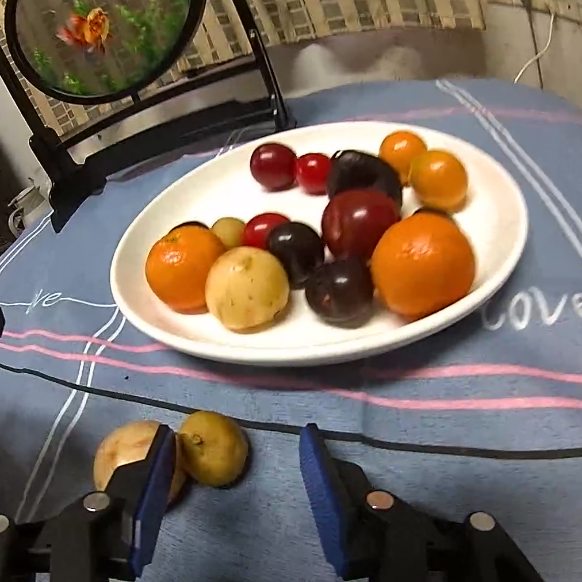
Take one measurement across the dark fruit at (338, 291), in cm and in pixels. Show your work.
Real span ≈ 2.6 cm
Edge pixels: (333, 261), (345, 322)
Span in pixels = √((345 − 333)² + (322 − 261)²) = 62 px
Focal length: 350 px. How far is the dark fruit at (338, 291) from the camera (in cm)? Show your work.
Distance = focal length × real span / span in pixels = 350 × 2.6 / 62 = 14.7 cm
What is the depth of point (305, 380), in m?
0.145
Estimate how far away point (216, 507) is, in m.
0.126
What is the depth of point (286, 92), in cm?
84.0
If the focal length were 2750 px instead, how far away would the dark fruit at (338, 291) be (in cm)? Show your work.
Distance = focal length × real span / span in pixels = 2750 × 2.6 / 62 = 115.3 cm
